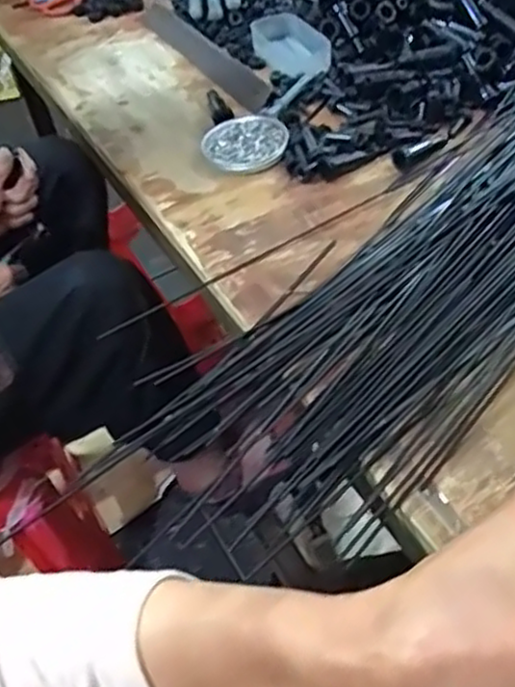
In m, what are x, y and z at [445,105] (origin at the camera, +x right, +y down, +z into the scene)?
(0.199, -0.253, 0.728)

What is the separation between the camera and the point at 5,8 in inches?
40.56

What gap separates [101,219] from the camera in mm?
946

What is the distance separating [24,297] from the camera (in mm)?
748

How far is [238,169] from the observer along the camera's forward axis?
709mm

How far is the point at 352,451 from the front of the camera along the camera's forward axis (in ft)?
1.562

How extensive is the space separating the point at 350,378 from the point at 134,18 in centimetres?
70.5

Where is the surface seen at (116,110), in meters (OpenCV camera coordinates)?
(-0.162, -0.271, 0.819)

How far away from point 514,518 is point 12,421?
0.613 m

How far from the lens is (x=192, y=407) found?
51.4cm

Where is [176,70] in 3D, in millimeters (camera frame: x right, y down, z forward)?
(-99, -337, 865)

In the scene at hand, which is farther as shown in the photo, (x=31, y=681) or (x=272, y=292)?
(x=272, y=292)

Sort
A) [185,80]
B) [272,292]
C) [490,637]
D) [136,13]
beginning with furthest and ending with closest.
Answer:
1. [136,13]
2. [185,80]
3. [272,292]
4. [490,637]

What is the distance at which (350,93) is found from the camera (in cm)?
76.1

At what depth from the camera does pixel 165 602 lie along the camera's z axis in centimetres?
29.1

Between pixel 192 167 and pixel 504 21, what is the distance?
0.395m

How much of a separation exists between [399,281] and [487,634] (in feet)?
1.223

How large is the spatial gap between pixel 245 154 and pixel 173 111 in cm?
14.1

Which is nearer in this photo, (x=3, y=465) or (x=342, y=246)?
(x=342, y=246)

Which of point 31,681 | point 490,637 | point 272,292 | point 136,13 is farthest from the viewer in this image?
point 136,13

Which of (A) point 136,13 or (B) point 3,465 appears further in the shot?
(A) point 136,13

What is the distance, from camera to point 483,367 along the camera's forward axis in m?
0.499

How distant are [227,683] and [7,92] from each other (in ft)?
7.541
